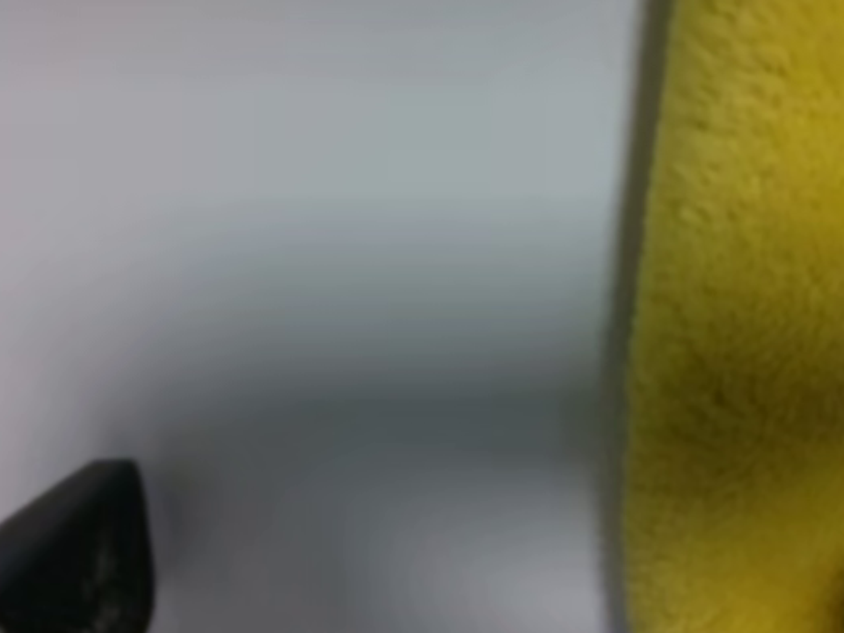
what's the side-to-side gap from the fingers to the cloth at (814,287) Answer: 33 mm right
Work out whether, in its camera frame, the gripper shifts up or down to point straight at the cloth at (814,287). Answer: up
